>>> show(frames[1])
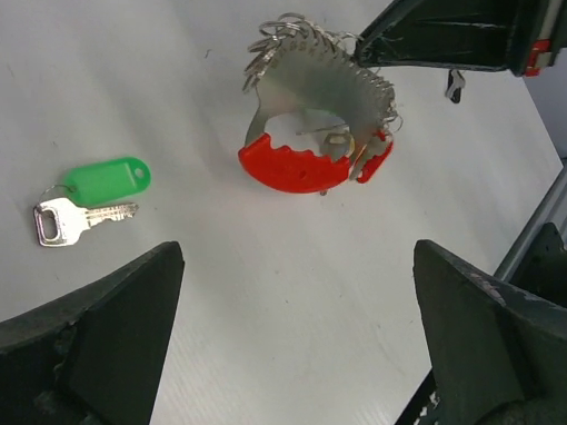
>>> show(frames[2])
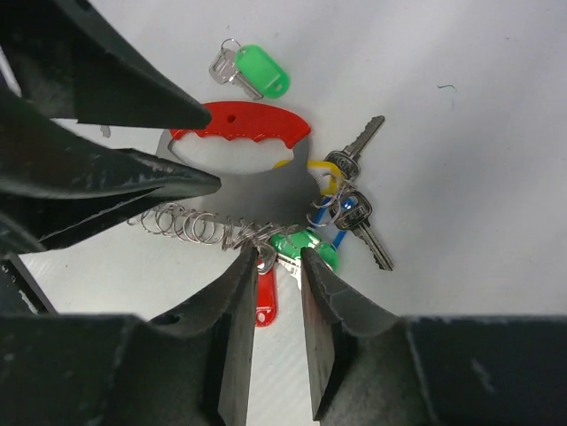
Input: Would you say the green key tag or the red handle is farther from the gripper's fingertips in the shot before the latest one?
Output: green key tag
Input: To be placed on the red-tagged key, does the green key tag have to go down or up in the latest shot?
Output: down
